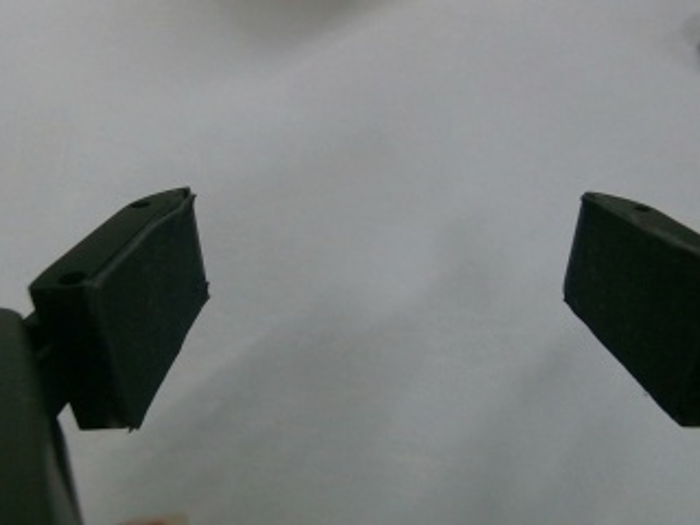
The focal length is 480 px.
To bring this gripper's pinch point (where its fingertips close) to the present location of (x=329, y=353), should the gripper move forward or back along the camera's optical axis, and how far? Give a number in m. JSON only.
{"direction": "forward", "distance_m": 0.023}

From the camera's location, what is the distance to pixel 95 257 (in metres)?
0.071

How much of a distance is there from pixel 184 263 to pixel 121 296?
0.069ft

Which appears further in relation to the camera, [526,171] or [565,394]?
[526,171]

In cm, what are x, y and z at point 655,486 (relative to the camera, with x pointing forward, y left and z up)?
(11.5, -7.6, -5.6)

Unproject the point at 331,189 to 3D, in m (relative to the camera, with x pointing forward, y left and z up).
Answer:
(0.157, 0.006, 0.024)

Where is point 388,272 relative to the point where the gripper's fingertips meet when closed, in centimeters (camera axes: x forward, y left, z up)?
(3.5, -0.5, -0.8)

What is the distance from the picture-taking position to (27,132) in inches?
6.53

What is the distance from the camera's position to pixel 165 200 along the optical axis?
91 millimetres

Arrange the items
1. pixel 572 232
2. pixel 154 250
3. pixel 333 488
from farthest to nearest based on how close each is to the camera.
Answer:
pixel 572 232 → pixel 333 488 → pixel 154 250

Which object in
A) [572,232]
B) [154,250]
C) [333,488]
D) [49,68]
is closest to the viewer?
[154,250]

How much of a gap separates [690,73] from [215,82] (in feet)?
0.623

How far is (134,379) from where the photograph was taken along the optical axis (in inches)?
2.95

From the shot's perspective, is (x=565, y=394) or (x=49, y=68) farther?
(x=49, y=68)

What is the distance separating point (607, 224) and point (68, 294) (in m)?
0.092

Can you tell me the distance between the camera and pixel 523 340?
5.24 inches

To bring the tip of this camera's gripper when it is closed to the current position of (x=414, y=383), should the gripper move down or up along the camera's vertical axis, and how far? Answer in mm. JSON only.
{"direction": "down", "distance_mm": 37}

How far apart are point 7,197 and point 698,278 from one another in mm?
183

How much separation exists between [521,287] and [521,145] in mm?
57

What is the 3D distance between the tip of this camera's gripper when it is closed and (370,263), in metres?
0.037

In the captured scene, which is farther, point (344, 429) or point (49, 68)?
point (49, 68)

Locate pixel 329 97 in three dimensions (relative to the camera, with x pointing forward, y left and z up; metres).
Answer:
(0.178, 0.008, 0.062)

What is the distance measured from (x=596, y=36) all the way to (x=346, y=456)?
19.6 cm

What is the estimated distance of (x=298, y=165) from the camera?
0.531ft

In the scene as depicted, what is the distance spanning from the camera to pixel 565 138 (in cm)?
17.0

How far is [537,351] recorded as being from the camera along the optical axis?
5.18 inches

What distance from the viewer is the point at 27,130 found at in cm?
16.6
